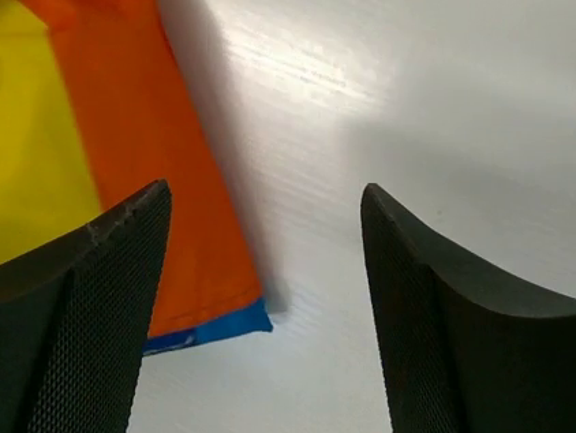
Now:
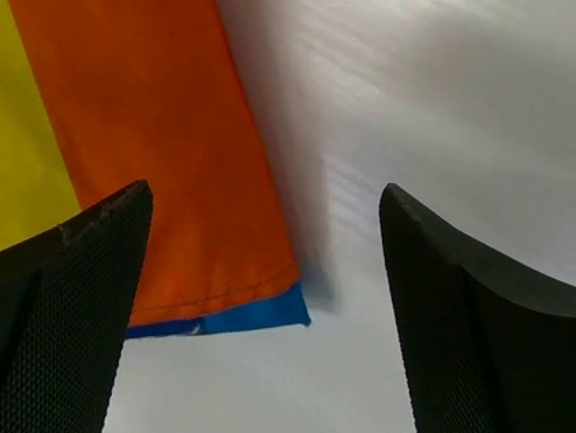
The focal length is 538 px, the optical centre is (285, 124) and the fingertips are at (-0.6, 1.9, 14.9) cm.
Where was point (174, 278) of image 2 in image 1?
[175, 295]
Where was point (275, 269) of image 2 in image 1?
[245, 285]
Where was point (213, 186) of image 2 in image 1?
[196, 226]
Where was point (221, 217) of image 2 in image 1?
[203, 248]
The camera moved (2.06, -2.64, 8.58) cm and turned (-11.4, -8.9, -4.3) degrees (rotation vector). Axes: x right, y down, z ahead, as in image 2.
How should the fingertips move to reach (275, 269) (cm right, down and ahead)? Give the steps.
Same point in image 1: (245, 285)
Lens distortion: small
Corrected for the turn = (245, 285) rotated by (11.4, 8.9, 4.3) degrees = (321, 173)
Parallax in y = 173 - 269 = -96 px
Pixels from centre = 173 - 124 = 49 px
Depth = (focal length · move down - pixels from centre · move ahead) / parallax = (538 · (-2.64) - 49 · 8.58) / (-96) = (-1420.32 - 420.42) / (-96) = -1840.74 / (-96) = 19.2 cm
Right of the camera = (x - centre x) · depth / focal length = (275 - 285) · 19.2 / 538 = -0.4 cm
Down from the camera = (y - centre y) · depth / focal length = (269 - 124) · 19.2 / 538 = 5.2 cm
From the fingertips = (right, down, depth) - fingertips = (-0.4, 5.2, 19.2) - (-0.6, 1.9, 14.9) = (0.2, 3.3, 4.3) cm
Between the fingers? no
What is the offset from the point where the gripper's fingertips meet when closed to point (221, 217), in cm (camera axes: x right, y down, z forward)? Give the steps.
Same point in image 1: (203, 248)
Lens distortion: small
Corrected for the turn = (203, 248) rotated by (11.4, 8.9, 4.3) degrees = (284, 135)
Parallax in y = 135 - 217 = -82 px
Pixels from centre = 135 - 124 = 11 px
Depth = (focal length · move down - pixels from centre · move ahead) / parallax = (538 · (-2.64) - 11 · 8.58) / (-82) = (-1420.32 - 94.38) / (-82) = -1514.7 / (-82) = 18.5 cm
Right of the camera = (x - centre x) · depth / focal length = (221 - 285) · 18.5 / 538 = -2.2 cm
Down from the camera = (y - centre y) · depth / focal length = (217 - 124) · 18.5 / 538 = 3.2 cm
From the fingertips = (right, down, depth) - fingertips = (-2.2, 3.2, 18.5) - (-0.6, 1.9, 14.9) = (-1.6, 1.3, 3.6) cm
Between the fingers? no
